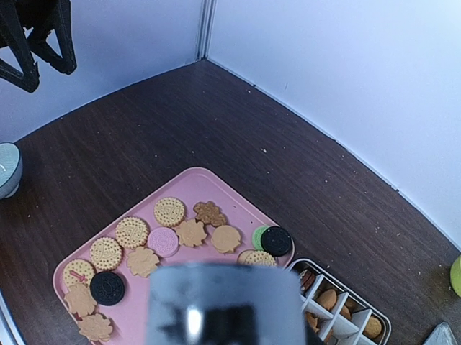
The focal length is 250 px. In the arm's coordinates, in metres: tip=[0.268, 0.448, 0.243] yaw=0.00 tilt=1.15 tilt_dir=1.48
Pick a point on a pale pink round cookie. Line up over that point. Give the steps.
Pale pink round cookie: at (162, 240)
Going straight down, the gripper lands at: (204, 332)
Gap right in the image: about -0.065 m
Gap up in the image: about 0.121 m
Image right, in the arm's axes = (cos(yaw), sin(yaw)) = (cos(0.00), sin(0.00)) = (1.000, 0.000)
Image up, in the arm's axes = (-sin(yaw), cos(yaw)) = (0.000, 1.000)
Move = gap right * image right + gap up * image up = -0.065 * (1.000, 0.000) + 0.121 * (0.000, 1.000) = (-0.065, 0.121) m
Goal = tip + move = (0.268, 0.448) + (-0.065, 0.121) = (0.203, 0.569) m
Distance to move = sqrt((-0.065)^2 + 0.121^2) = 0.137 m
Already lined up (within 0.02 m)? 0.137 >= 0.02, so no
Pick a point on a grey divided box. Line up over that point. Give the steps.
Grey divided box: at (354, 336)
Going straight down, the gripper lands at: (204, 332)
Gap right in the image: about 0.044 m
Gap up in the image: about -0.021 m
Image right, in the arm's axes = (cos(yaw), sin(yaw)) = (cos(0.00), sin(0.00)) = (1.000, 0.000)
Image up, in the arm's axes = (-sin(yaw), cos(yaw)) = (0.000, 1.000)
Move = gap right * image right + gap up * image up = 0.044 * (1.000, 0.000) + (-0.021) * (0.000, 1.000) = (0.044, -0.021) m
Goal = tip + move = (0.268, 0.448) + (0.044, -0.021) = (0.312, 0.427) m
Distance to move = sqrt(0.044^2 + (-0.021)^2) = 0.049 m
Already lined up (within 0.02 m)? 0.049 >= 0.02, so no
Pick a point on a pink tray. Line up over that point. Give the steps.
Pink tray: at (196, 185)
Going straight down, the gripper lands at: (204, 332)
Gap right in the image: about -0.026 m
Gap up in the image: about 0.225 m
Image right, in the arm's axes = (cos(yaw), sin(yaw)) = (cos(0.00), sin(0.00)) = (1.000, 0.000)
Image up, in the arm's axes = (-sin(yaw), cos(yaw)) = (0.000, 1.000)
Move = gap right * image right + gap up * image up = -0.026 * (1.000, 0.000) + 0.225 * (0.000, 1.000) = (-0.026, 0.225) m
Goal = tip + move = (0.268, 0.448) + (-0.026, 0.225) = (0.242, 0.673) m
Distance to move = sqrt((-0.026)^2 + 0.225^2) = 0.226 m
Already lined up (within 0.02 m)? 0.226 >= 0.02, so no
